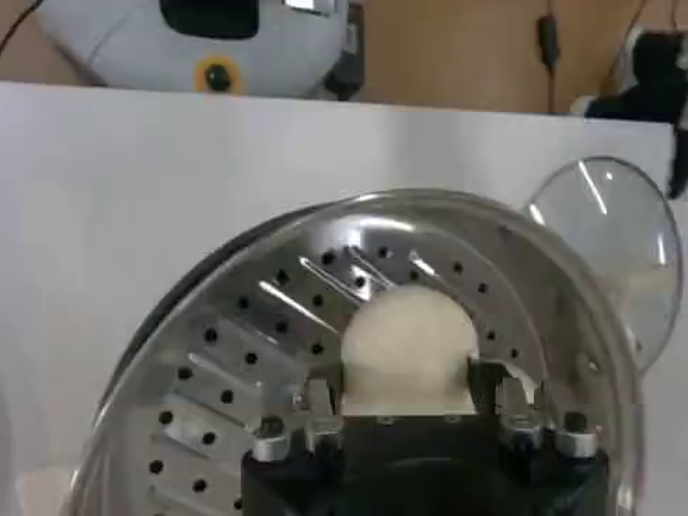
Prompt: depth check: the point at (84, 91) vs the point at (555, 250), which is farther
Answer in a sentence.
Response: It's the point at (84, 91).

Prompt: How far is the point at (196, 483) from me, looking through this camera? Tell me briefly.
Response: Estimated at 9.7 inches.

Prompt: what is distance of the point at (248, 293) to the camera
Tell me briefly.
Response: 9.7 inches or so.

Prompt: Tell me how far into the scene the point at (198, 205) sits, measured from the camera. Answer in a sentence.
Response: It's 15.1 inches away.

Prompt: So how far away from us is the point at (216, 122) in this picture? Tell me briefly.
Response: About 15.3 inches.

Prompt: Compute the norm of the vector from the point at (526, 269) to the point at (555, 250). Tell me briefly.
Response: 2.5 inches

